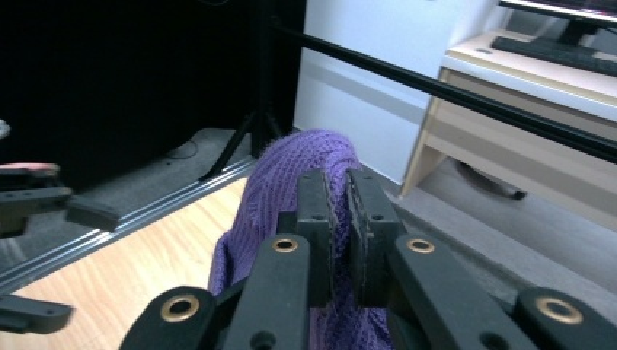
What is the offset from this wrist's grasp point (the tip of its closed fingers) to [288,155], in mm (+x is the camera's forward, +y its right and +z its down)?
(23, -17, -15)

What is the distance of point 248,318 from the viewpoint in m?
0.050

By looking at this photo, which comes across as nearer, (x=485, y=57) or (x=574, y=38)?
(x=485, y=57)

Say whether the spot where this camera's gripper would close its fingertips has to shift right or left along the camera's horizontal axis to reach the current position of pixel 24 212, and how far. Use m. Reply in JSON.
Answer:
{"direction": "left", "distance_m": 0.221}

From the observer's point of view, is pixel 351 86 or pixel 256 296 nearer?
pixel 256 296

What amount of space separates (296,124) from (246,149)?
1.084 ft

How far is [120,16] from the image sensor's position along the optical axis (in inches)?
46.09

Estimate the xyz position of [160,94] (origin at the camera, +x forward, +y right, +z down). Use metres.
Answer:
(1.458, -0.681, -0.373)

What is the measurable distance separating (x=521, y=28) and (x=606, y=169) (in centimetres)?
93.0

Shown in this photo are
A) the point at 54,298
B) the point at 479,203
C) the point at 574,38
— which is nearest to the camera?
the point at 54,298

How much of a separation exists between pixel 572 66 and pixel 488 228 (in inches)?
28.71

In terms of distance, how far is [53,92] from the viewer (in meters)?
1.134

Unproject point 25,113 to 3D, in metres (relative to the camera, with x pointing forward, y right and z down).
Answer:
(1.104, -0.993, -0.216)

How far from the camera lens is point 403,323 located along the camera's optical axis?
0.222 feet

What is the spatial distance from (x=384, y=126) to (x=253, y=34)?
0.706 metres

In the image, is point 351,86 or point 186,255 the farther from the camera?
point 351,86

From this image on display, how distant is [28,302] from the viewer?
190 millimetres

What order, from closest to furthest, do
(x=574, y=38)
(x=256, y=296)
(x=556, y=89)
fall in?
(x=256, y=296)
(x=556, y=89)
(x=574, y=38)

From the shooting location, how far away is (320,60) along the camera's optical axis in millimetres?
1569

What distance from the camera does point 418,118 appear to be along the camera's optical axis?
135.0cm

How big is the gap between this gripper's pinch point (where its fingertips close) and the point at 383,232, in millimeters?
38

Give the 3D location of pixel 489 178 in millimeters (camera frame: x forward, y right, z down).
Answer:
(1670, 964, 21)

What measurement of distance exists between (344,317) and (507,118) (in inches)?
36.89

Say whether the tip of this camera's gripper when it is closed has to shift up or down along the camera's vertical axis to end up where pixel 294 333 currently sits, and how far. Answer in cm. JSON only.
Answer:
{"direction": "down", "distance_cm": 1.7}

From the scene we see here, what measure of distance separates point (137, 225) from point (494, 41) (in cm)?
165.0

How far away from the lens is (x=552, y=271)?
1290 millimetres

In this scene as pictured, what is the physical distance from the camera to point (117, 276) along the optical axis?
490 millimetres
